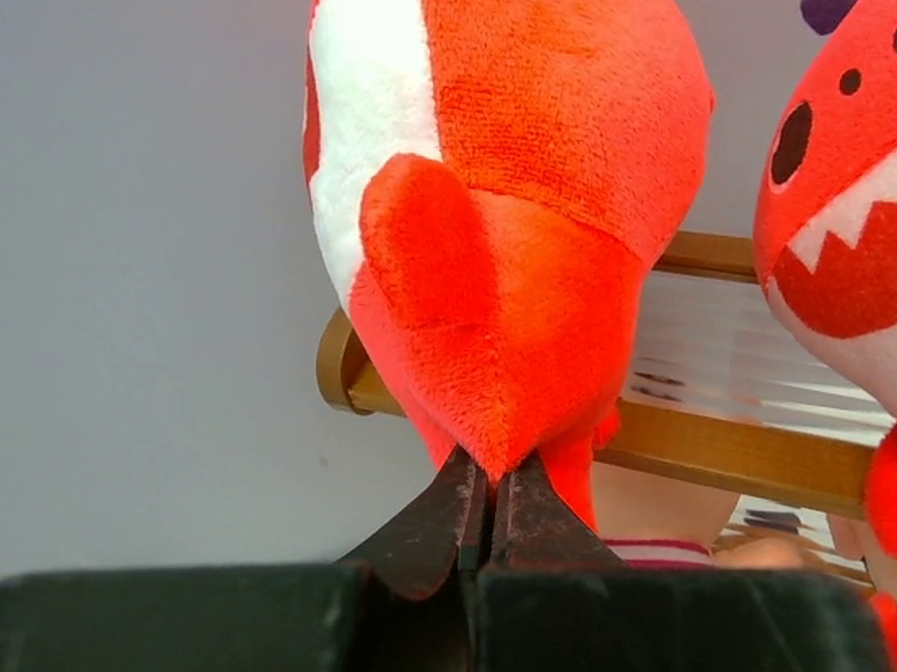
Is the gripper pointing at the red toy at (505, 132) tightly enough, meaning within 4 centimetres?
no
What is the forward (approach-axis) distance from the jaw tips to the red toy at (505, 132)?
4 centimetres or so.
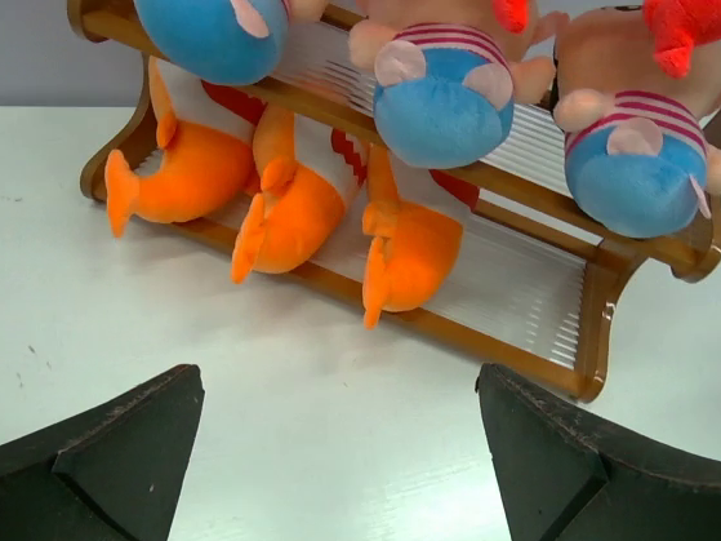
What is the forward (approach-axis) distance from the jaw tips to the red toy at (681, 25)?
18 centimetres or so.
